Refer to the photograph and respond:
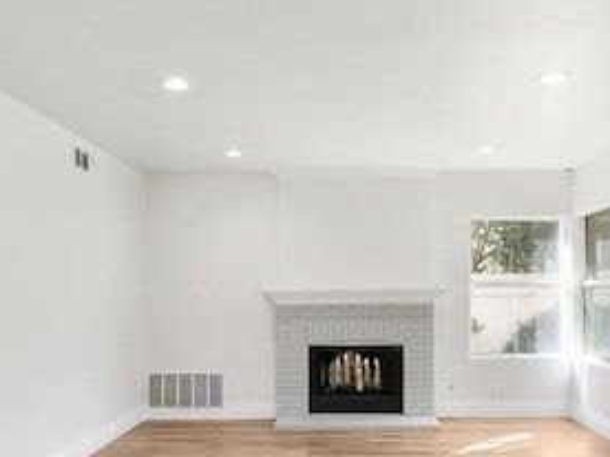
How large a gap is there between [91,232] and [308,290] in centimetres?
205

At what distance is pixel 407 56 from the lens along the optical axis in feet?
10.3

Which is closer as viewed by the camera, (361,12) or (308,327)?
(361,12)

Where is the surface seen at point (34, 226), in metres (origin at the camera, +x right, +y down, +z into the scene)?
(-1.67, 0.00, 3.93)

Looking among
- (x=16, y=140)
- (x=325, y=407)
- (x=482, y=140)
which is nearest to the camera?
(x=16, y=140)

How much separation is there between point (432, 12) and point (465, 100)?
1292 mm

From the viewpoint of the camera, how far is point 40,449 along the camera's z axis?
3868 mm

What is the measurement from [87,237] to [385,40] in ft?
9.34

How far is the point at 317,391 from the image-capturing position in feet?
19.6

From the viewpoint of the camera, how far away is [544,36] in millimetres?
2905

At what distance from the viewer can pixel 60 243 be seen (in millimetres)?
4305

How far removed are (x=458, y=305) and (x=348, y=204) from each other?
1462 millimetres

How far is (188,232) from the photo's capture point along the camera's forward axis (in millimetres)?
6159

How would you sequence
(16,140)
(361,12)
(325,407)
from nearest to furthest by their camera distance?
(361,12) → (16,140) → (325,407)

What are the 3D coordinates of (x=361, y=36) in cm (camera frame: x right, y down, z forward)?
(25, -82, 289)

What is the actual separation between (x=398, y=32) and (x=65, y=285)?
111 inches

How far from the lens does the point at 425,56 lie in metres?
3.13

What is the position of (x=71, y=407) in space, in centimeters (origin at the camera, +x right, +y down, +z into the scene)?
(-166, 128, 436)

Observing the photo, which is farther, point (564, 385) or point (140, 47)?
point (564, 385)

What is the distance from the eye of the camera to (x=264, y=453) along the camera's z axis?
4664mm

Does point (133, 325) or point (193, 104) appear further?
point (133, 325)

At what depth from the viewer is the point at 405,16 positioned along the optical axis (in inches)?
106

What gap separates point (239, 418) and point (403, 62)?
156 inches
